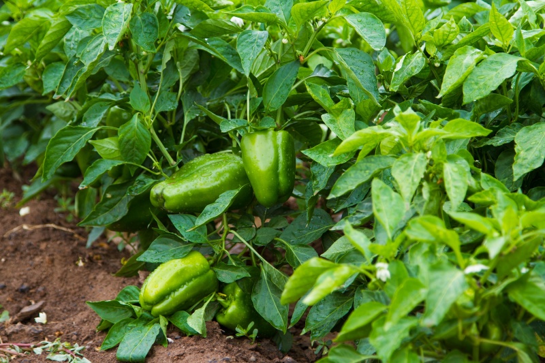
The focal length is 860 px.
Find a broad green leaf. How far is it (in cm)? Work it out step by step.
Location: (360, 174)
Edges: (328, 196), (388, 156)
Apparent size = √((388 − 328)² + (196 − 156)²) = 72 px
Physical size ≈ 7.3 cm
Depth = focal length × physical size / apparent size = 860 × 7.3 / 72 = 87.2 cm
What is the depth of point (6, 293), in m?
1.23
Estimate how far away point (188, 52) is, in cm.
113.8
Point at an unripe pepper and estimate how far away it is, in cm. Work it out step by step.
Location: (201, 184)
Edges: (150, 199), (245, 171)
Apparent size = √((245 − 150)² + (199 − 171)²) = 99 px
Physical size ≈ 12.3 cm
Depth = focal length × physical size / apparent size = 860 × 12.3 / 99 = 106.8 cm
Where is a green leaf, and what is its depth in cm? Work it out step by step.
Location: (270, 302)
Edges: (261, 266), (284, 332)
Apparent size = √((284 − 261)² + (332 − 266)²) = 70 px
Physical size ≈ 8.2 cm
Depth = focal length × physical size / apparent size = 860 × 8.2 / 70 = 100.7 cm
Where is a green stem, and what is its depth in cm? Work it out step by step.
Location: (161, 147)
Edges: (150, 128), (173, 165)
Apparent size = √((173 − 150)² + (165 − 128)²) = 44 px
Physical size ≈ 5.6 cm
Depth = focal length × physical size / apparent size = 860 × 5.6 / 44 = 109.5 cm
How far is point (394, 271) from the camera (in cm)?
80.3
